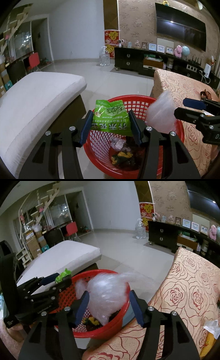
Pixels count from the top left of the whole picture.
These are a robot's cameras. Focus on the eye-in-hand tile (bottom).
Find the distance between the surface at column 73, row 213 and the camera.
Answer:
~3.59 meters
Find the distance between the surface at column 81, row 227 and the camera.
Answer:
~3.76 meters
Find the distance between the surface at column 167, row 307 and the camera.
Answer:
~0.17 meters
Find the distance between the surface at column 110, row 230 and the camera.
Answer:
~2.58 meters
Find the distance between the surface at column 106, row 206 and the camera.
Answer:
~2.07 meters
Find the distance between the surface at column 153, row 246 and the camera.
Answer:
~1.26 meters
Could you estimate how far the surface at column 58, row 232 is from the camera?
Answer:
~1.75 meters
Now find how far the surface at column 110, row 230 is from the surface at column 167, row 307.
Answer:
~2.82 meters
